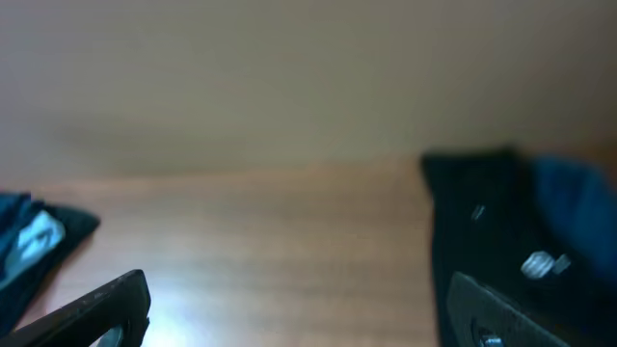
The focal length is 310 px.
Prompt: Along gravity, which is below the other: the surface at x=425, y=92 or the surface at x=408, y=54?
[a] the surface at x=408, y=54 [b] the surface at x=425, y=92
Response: b

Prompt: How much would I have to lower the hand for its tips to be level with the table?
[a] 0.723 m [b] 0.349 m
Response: b

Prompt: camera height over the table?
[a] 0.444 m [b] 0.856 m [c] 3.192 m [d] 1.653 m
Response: a

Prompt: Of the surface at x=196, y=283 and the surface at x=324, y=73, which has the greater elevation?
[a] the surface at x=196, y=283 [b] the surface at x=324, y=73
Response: b

